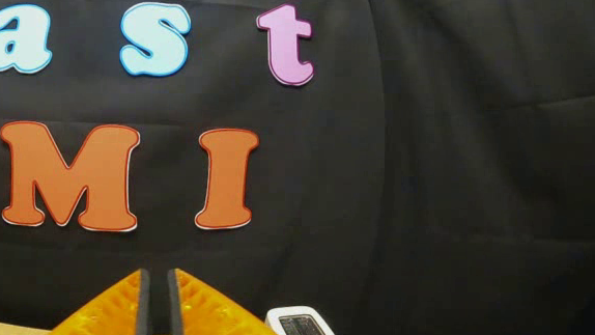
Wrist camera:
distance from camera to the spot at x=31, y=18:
485 mm
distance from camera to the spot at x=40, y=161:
525 mm
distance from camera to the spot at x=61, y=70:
539 mm
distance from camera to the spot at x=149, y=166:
645 mm
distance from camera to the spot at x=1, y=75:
469 mm
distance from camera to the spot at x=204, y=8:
696 mm
